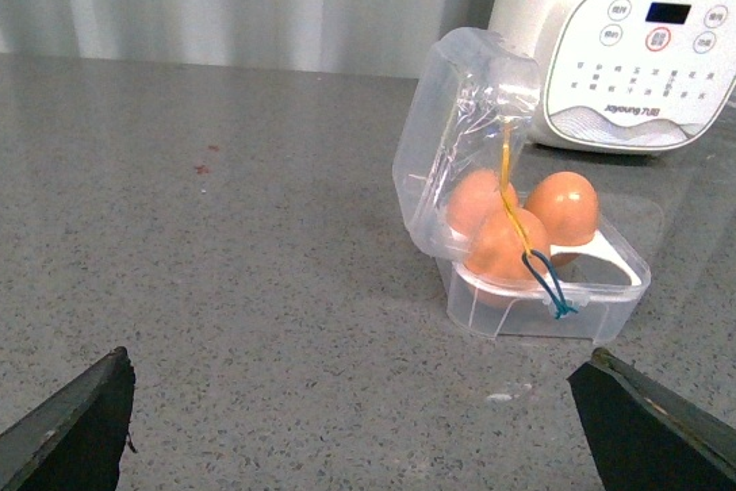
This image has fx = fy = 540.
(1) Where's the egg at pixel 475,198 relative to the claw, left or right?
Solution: Right.
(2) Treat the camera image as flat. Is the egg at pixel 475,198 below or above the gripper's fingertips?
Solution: Above.
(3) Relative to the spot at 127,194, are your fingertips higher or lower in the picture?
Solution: Lower.
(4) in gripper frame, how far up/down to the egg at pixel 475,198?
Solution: 3.1 cm down.
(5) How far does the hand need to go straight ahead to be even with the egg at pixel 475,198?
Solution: 14.8 cm.
